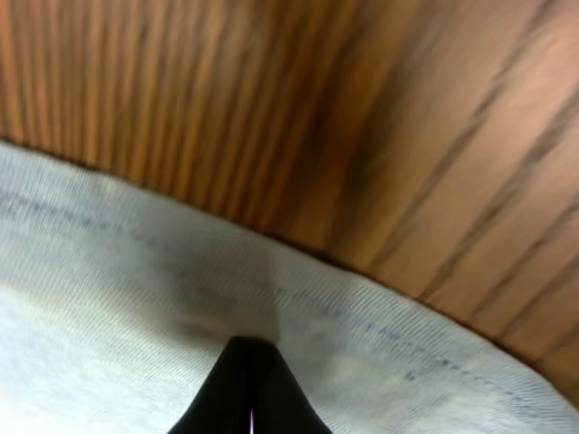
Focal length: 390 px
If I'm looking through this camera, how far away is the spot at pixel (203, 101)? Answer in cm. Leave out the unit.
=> 6.1
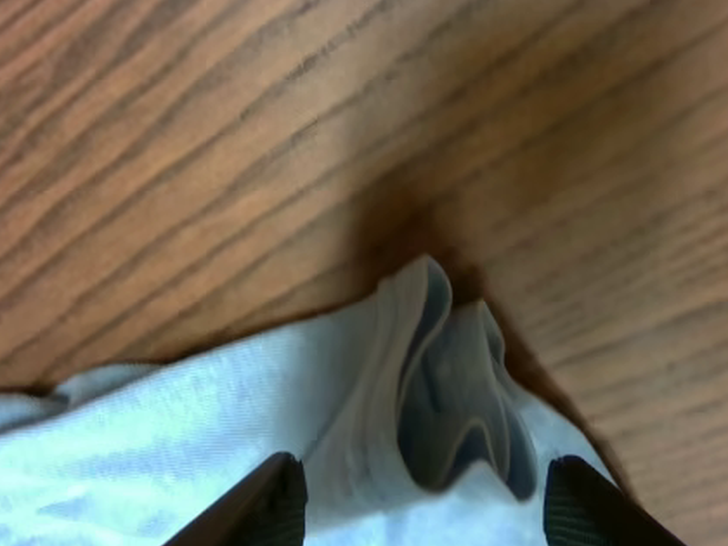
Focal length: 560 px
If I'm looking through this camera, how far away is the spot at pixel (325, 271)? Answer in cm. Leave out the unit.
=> 14.1
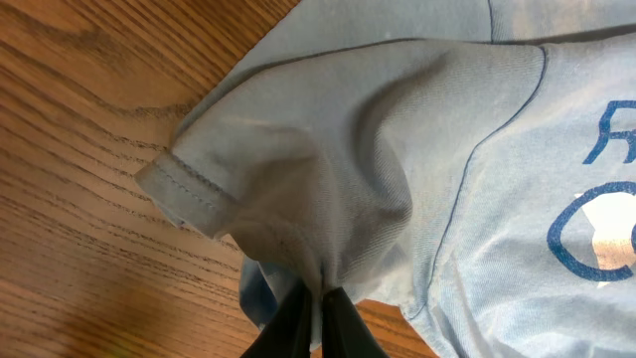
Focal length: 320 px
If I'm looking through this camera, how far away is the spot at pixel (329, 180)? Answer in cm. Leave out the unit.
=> 13.4
